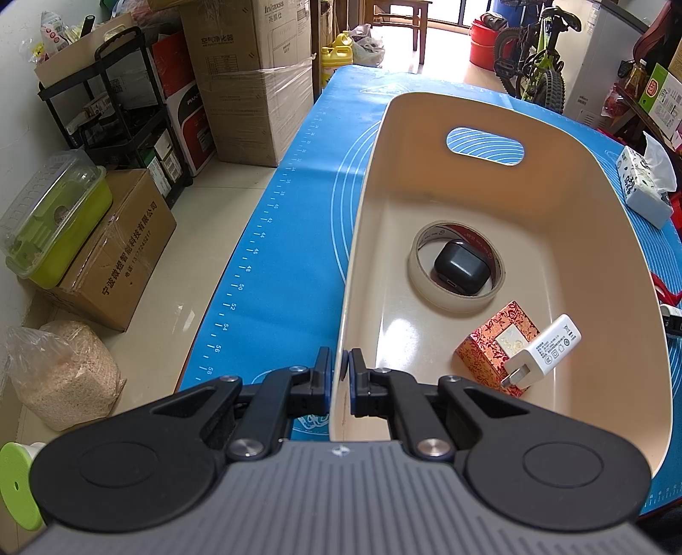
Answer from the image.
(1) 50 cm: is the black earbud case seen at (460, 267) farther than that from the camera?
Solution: Nope
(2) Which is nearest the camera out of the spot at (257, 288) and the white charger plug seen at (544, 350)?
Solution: The white charger plug seen at (544, 350)
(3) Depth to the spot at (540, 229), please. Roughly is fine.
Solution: Approximately 29 cm
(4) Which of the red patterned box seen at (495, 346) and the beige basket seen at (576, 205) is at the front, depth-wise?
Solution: The red patterned box
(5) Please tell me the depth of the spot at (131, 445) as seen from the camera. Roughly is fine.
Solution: Approximately 5 cm
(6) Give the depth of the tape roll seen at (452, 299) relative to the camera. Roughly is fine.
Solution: Approximately 24 cm
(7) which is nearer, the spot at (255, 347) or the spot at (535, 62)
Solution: The spot at (255, 347)
